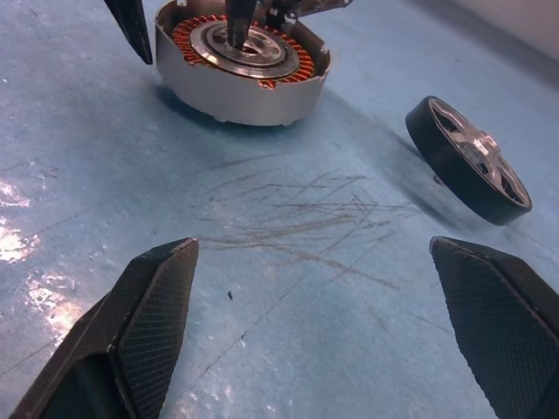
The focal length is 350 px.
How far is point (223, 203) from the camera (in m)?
0.154
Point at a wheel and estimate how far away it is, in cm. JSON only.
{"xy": [463, 153], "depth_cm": 17.0}
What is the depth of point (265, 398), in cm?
11.3
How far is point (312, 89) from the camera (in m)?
0.182
